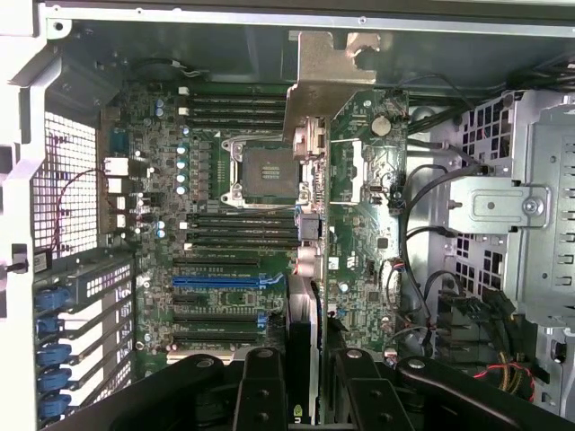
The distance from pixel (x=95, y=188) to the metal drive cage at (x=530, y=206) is 15in.
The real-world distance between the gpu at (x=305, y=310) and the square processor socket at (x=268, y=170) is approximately 10in.
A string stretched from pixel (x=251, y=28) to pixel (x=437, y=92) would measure 9in.
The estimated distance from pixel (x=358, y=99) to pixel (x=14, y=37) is 11in.
